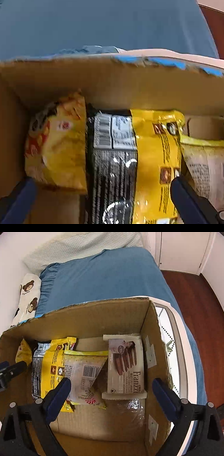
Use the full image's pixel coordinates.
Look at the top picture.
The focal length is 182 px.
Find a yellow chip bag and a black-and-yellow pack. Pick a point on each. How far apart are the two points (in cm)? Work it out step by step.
Yellow chip bag: pixel (57, 145), depth: about 12.7 cm
Black-and-yellow pack: pixel (130, 177), depth: about 15.2 cm
Offset across the image: about 6.5 cm
Depth offset = 15.2 - 12.7 = 2.5 cm
Total distance = sqrt(offset across the image^2 + depth offset^2) = sqrt(6.5^2 + 2.5^2) = 7.0 cm
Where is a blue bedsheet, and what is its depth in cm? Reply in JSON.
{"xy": [89, 3], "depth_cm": 60.5}
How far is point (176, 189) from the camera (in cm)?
9.6
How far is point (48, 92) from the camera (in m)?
0.13
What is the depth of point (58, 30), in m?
0.58
